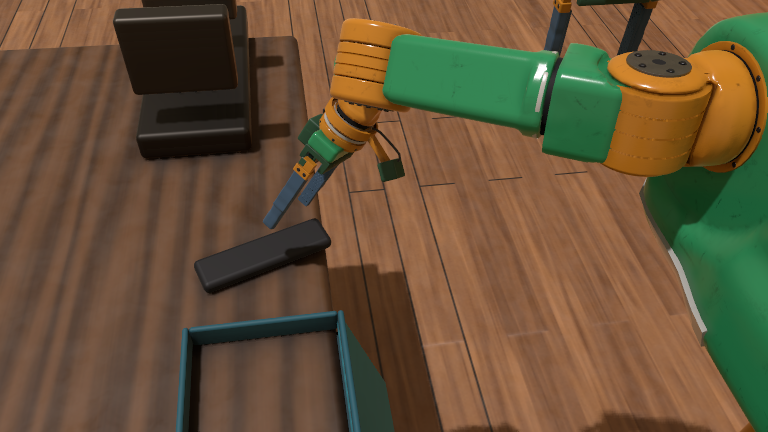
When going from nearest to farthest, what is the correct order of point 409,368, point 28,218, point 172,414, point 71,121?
1. point 172,414
2. point 28,218
3. point 71,121
4. point 409,368

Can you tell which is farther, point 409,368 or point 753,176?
point 409,368

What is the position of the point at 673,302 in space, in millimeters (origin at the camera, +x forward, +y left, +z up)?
(1967, -907, -271)

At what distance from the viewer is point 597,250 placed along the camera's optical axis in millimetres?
2105

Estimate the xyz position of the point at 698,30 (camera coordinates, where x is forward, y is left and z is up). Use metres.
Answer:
(3.156, -1.581, 0.932)

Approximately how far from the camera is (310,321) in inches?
31.27

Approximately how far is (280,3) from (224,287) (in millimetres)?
2623

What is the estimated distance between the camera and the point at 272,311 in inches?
32.87

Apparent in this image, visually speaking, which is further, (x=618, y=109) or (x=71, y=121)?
(x=71, y=121)

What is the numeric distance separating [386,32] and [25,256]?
2.184 feet

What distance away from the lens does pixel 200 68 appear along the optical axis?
957 mm

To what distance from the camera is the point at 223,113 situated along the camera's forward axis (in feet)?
3.426

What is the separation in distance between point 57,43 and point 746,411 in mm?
3107

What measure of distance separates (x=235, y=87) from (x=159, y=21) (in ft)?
0.492

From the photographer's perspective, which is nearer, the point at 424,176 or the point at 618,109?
the point at 618,109

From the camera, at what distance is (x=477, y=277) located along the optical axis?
2005 millimetres

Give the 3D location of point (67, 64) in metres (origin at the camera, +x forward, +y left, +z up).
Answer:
(1.212, 0.611, 0.292)

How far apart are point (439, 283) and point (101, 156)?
1.186 meters

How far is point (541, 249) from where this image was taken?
2098mm

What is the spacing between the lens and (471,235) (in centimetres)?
213.0

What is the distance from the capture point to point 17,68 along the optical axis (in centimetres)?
119.6

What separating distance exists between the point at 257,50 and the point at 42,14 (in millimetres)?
2314

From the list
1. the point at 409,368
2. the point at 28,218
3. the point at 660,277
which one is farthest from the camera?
the point at 660,277
